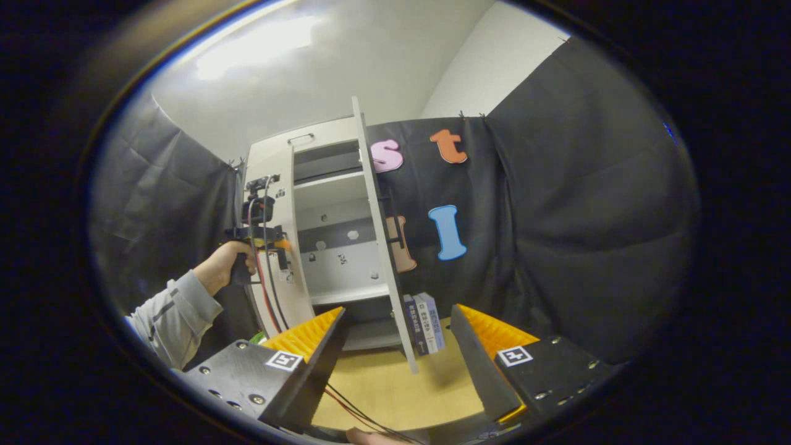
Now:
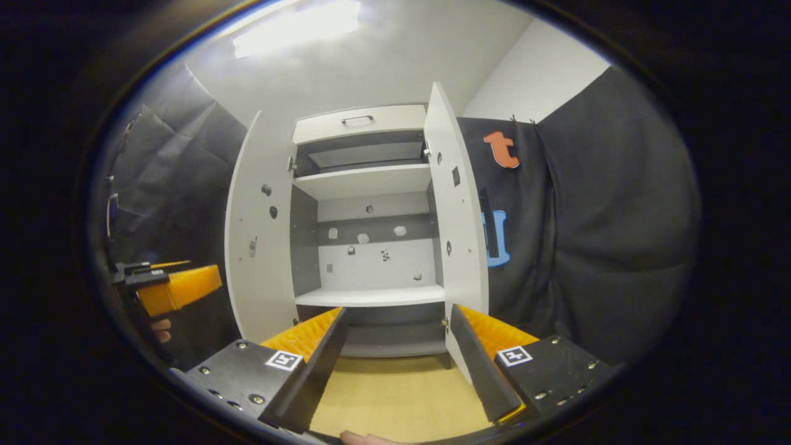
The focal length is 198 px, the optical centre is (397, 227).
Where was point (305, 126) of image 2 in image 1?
[258, 149]
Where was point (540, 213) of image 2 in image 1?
[493, 203]
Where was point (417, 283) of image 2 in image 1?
[374, 281]
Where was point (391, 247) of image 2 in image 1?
[346, 251]
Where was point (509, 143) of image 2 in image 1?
[456, 139]
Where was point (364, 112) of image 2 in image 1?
[306, 131]
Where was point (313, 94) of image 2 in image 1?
[275, 110]
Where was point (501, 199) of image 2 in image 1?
[451, 194]
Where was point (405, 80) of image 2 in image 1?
[360, 87]
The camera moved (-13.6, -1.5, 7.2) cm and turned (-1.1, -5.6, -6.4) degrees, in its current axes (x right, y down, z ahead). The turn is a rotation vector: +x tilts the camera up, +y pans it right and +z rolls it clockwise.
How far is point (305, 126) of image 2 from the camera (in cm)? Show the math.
Same point in image 1: (258, 149)
Lens distortion: too large to triangulate
Depth by eye ~ 62.2 cm
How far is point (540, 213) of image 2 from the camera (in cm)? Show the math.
Same point in image 1: (493, 203)
Lens distortion: too large to triangulate
Depth by eye ~ 87.7 cm
